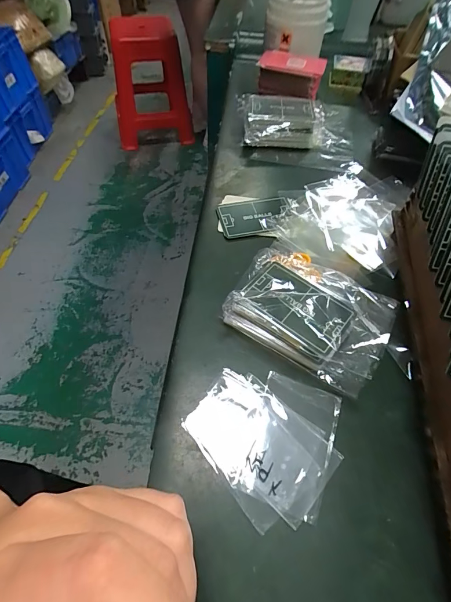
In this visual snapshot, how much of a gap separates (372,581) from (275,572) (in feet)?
0.187

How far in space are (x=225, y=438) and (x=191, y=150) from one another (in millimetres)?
1854

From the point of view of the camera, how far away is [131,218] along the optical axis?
148.5cm

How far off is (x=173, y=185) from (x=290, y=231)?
1424 millimetres

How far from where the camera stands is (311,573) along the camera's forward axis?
0.195m

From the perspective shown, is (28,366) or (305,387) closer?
(305,387)

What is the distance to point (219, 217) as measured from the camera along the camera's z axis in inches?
14.44

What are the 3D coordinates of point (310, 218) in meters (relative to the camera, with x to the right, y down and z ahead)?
(0.092, -0.090, 0.360)

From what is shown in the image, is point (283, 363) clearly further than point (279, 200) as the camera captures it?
No

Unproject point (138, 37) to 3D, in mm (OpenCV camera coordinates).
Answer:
(-422, -1279, 1609)

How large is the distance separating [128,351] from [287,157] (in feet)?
2.768

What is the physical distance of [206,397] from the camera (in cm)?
24.8

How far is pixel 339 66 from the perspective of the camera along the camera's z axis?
1.785ft

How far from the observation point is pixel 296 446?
234mm

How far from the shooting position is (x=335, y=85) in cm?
55.7

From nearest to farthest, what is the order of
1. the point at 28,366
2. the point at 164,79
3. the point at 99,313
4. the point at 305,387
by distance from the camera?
the point at 305,387 < the point at 28,366 < the point at 99,313 < the point at 164,79

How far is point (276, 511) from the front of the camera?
0.692ft

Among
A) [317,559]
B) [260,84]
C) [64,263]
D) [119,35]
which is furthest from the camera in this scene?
[119,35]

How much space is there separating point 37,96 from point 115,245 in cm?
110.9

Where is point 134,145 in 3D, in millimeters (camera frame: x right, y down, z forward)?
(-558, -951, 2021)

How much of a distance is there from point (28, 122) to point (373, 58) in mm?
1800

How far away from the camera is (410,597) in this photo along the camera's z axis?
18.9 cm

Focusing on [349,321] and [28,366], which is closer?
[349,321]
